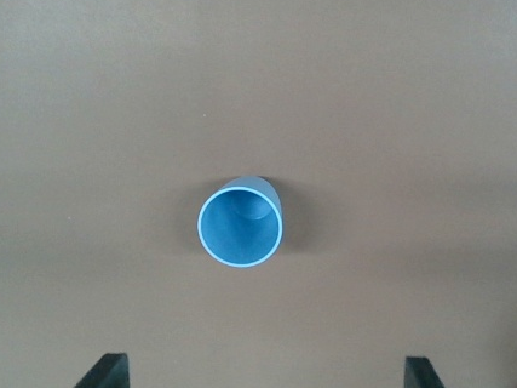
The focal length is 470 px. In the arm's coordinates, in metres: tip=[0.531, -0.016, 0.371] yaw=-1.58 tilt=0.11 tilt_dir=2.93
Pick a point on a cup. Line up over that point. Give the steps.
Cup: pixel (241, 218)
Spot straight below the gripper: (296, 175)
Gap right in the picture: about -0.064 m
Gap up in the picture: about -0.049 m
Picture right, in the arm's axes = (cos(yaw), sin(yaw)) = (cos(-1.58), sin(-1.58)) = (-0.009, -1.000)
Picture up, in the arm's axes = (-sin(yaw), cos(yaw)) = (1.000, -0.009)
Move = gap right * picture right + gap up * picture up = -0.064 * (-0.009, -1.000) + (-0.049) * (1.000, -0.009) = (-0.048, 0.064) m
New position = tip + move = (0.531, -0.016) + (-0.048, 0.064) = (0.483, 0.048) m
Length of the move = sqrt((-0.048)^2 + 0.064^2) = 0.080 m
Already lined up (within 0.02 m)? 0.080 >= 0.02, so no
